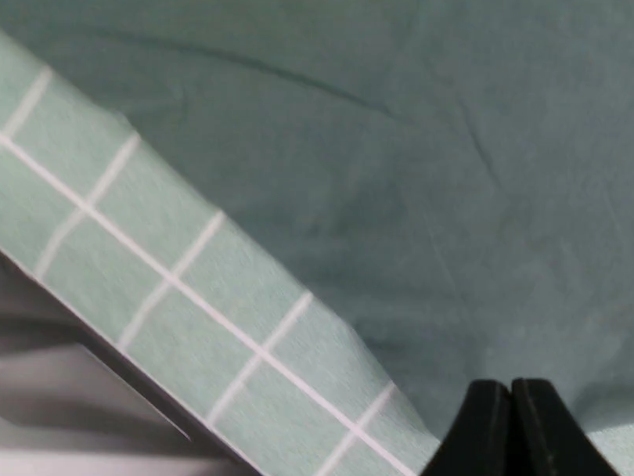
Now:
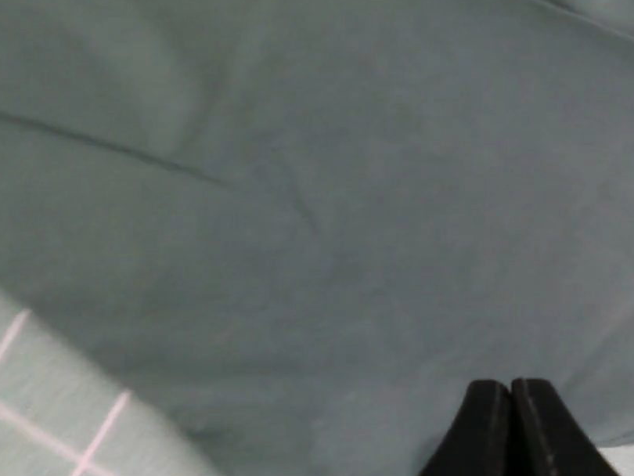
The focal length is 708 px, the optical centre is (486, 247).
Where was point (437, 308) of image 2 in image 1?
[602, 262]
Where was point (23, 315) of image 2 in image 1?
[219, 217]
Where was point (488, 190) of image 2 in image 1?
out of view
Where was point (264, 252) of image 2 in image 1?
[442, 186]
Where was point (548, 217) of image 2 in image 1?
out of view
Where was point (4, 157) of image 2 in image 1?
[216, 70]
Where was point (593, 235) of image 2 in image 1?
out of view
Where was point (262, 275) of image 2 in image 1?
[438, 208]
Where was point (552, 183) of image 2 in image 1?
out of view
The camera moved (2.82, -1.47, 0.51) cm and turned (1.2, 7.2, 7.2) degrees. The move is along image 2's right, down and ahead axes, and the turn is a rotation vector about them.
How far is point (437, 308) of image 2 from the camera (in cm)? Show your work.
Match in image 1: (602, 262)
Lens distortion: small
Corrected for the turn = (602, 262) rotated by (-1.2, -7.2, -7.2) degrees = (514, 268)
Disparity in x = 514 - 437 = 77 px
Pixels from centre = 514 - 486 = 28 px
Depth = (focal length * move right - pixels from centre * move ahead) / disparity = (708 * 2.82 - 28 * 0.51) / 77 = (1996.56 - 14.28) / 77 = 1982.28 / 77 = 25.7 cm
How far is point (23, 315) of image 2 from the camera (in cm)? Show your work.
Match in image 1: (219, 217)
Lens distortion: small
Corrected for the turn = (219, 217) rotated by (-1.2, -7.2, -7.2) degrees = (111, 272)
Disparity in x = 111 - 23 = 88 px
Pixels from centre = 111 - 486 = -375 px
Depth = (focal length * move right - pixels from centre * move ahead) / disparity = (708 * 2.82 - (-375) * 0.51) / 88 = (1996.56 - (-191.25)) / 88 = 2187.81 / 88 = 24.9 cm
